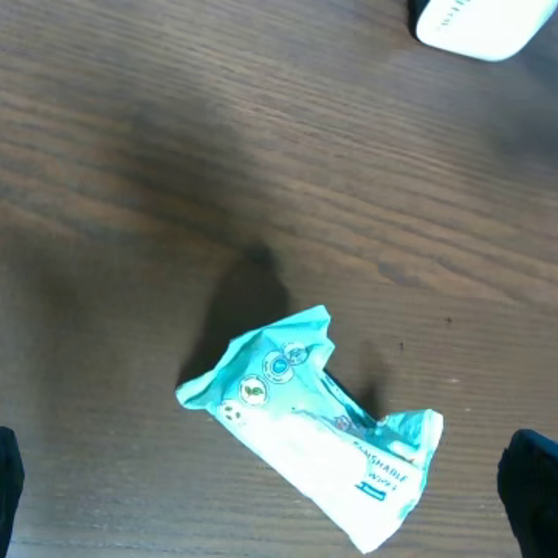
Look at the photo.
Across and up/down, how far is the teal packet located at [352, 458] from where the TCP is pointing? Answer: 4.0 cm to the right and 8.8 cm down in the gripper frame.
